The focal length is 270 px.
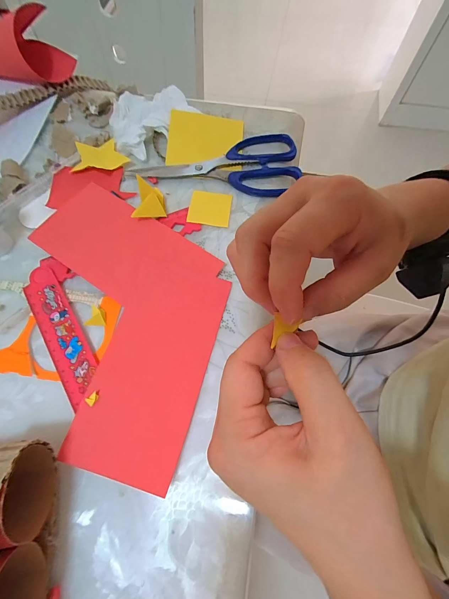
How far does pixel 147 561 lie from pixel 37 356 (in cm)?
17.3

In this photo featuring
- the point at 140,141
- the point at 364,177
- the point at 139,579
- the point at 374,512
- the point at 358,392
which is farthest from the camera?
the point at 364,177

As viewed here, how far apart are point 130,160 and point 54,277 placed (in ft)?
0.50

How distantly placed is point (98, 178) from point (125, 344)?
185 mm

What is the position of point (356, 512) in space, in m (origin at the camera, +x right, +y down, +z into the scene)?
(0.050, 0.081, 0.104)

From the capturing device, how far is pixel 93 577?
18.0cm

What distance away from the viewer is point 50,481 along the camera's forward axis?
0.640 feet

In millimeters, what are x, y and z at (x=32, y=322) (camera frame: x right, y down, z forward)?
(-170, 20, 242)

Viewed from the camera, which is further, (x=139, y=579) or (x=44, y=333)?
(x=44, y=333)

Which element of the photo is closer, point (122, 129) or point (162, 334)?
point (162, 334)

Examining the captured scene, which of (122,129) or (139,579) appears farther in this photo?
(122,129)

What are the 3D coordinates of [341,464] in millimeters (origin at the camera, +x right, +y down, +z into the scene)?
(46, 65, 107)

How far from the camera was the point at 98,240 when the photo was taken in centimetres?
26.4

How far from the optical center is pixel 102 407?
0.21m

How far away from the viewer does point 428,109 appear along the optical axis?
1.28 metres

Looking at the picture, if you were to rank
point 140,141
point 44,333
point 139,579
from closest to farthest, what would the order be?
point 139,579, point 44,333, point 140,141

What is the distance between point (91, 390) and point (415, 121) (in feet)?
5.87

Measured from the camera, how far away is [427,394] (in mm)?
286

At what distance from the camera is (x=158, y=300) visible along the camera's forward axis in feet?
0.80

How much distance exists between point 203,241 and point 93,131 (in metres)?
0.21

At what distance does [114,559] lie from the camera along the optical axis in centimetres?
18.2

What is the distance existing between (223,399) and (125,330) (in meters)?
0.14

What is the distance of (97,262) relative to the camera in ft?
0.84
